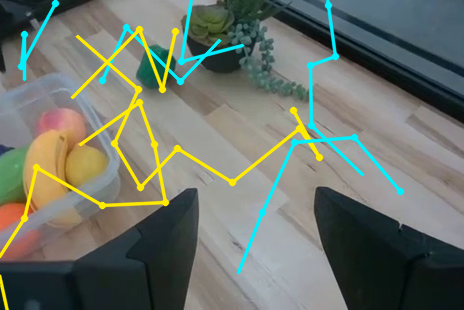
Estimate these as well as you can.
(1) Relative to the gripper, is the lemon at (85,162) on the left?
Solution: yes
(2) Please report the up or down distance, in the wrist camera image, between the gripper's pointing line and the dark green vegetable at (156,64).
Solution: up by 2.3 cm
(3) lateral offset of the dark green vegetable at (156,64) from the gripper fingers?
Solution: left by 10.6 cm
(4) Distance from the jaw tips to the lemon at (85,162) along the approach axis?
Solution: 17.3 cm
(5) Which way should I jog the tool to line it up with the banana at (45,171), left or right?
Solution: left
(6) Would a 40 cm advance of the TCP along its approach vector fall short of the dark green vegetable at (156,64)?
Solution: no
